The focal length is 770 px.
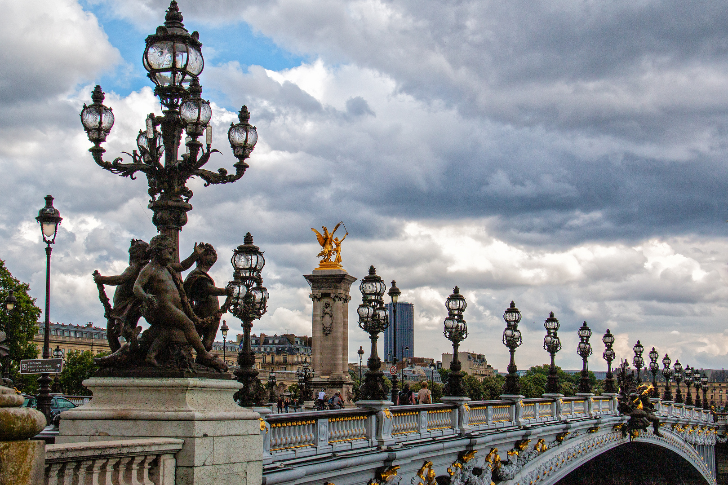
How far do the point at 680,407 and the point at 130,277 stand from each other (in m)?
55.8

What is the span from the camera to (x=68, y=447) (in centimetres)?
674

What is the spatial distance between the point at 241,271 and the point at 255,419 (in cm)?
724

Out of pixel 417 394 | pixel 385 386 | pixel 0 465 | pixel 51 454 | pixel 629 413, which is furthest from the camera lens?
pixel 629 413

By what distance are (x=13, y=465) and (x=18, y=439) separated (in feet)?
0.57

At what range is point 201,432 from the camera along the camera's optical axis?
8539mm

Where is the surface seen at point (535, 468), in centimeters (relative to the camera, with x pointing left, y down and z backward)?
(-634, 835, -2855)

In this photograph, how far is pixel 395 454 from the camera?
54.0 feet

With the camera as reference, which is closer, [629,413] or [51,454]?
[51,454]

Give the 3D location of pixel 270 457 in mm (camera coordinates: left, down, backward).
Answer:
(1495, 3448, -12375)

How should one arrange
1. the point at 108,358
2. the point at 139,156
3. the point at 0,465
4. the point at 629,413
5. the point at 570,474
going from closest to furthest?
1. the point at 0,465
2. the point at 108,358
3. the point at 139,156
4. the point at 629,413
5. the point at 570,474

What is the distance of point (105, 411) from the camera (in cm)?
880

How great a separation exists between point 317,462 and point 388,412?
3.52 m

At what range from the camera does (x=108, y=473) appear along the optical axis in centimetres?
728

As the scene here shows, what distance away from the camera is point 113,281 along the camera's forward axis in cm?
954

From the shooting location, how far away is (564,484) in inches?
2109

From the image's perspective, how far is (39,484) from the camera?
5.61 metres

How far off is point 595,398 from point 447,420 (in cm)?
1930

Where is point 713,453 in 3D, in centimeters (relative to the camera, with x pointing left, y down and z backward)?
(-3190, 1928, -7038)

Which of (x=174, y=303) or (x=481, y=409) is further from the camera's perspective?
(x=481, y=409)

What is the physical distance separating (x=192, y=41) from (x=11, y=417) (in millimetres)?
7335

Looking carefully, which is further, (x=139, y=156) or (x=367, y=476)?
(x=367, y=476)

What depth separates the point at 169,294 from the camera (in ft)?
30.3
